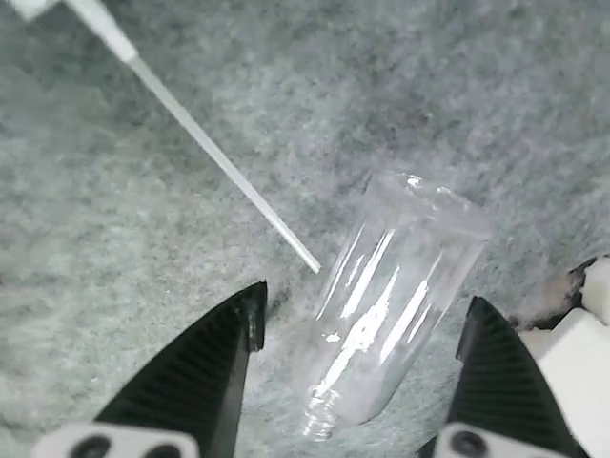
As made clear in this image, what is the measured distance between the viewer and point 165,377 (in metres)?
0.09

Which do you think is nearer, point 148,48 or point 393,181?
point 148,48

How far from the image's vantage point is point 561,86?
164 mm

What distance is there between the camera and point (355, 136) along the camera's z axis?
0.15 meters

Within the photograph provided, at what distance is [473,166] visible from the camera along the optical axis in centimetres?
17.2

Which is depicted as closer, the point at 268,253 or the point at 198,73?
the point at 198,73

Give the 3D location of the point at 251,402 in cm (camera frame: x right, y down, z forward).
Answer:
(-3.0, 8.1, 20.2)

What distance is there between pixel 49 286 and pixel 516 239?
0.19 m

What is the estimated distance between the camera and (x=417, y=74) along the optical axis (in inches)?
5.76

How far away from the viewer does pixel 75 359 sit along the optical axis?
0.16m

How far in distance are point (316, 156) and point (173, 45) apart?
0.06 metres

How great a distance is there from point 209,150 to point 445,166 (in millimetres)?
90

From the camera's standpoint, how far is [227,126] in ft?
0.45

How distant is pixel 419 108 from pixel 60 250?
0.13 m

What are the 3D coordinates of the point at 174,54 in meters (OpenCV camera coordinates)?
(-0.040, -0.050, 0.123)

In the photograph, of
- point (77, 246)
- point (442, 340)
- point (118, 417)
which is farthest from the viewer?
point (442, 340)

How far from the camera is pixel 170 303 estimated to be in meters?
0.16
